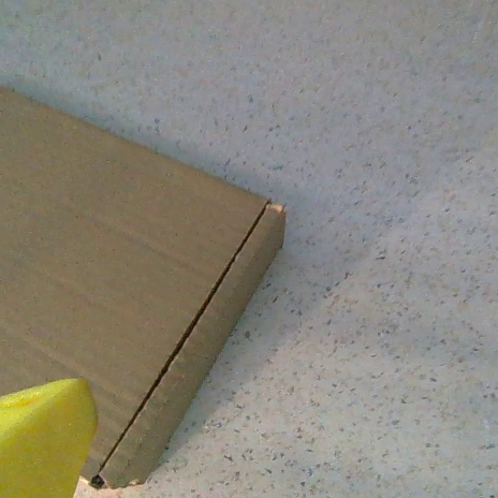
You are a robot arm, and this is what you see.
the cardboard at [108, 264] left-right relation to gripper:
left
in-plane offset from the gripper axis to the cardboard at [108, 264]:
left: 10.1 cm / down: 3.5 cm
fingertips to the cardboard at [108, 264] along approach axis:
12.5 cm
